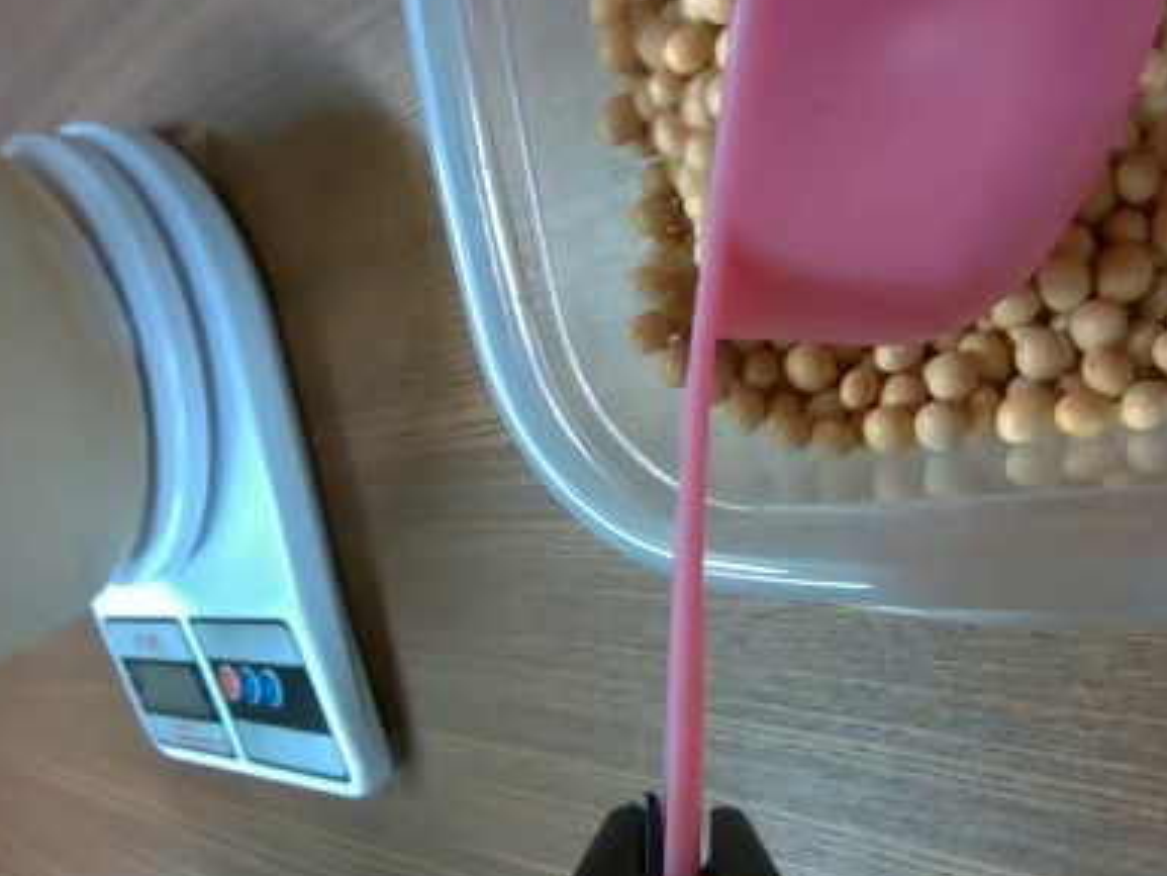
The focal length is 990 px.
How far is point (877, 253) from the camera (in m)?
0.108
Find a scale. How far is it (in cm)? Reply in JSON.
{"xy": [222, 616], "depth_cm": 31.1}
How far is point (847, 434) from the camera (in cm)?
13.2
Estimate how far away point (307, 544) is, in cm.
28.6
